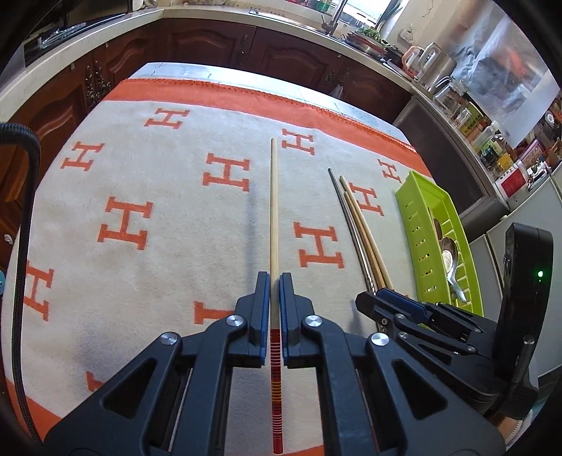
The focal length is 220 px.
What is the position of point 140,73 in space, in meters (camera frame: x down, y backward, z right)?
(-0.277, -0.278, -0.255)

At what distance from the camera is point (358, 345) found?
0.07 m

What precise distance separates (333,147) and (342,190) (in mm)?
85

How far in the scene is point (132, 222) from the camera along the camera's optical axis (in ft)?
0.49

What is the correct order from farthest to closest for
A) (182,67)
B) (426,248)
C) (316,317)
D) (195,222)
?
(182,67) > (426,248) > (195,222) > (316,317)

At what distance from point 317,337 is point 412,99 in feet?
3.60

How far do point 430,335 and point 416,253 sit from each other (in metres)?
0.16

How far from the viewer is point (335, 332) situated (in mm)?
71

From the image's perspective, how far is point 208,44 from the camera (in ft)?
1.81

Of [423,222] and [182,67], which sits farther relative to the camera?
[182,67]

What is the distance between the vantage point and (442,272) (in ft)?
0.58

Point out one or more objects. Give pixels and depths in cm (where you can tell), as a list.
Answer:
- chrome sink faucet (334, 17)
- pale chopstick (274, 210): 15.4 cm
- pale curved countertop (87, 35)

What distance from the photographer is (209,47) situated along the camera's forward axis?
0.57 metres

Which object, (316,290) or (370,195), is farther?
(370,195)

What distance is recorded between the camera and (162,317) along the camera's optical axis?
12.5 centimetres

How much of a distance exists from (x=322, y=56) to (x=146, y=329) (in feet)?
3.02

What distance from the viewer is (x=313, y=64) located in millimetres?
672

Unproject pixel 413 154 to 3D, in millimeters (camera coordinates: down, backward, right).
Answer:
(-161, -431, 337)
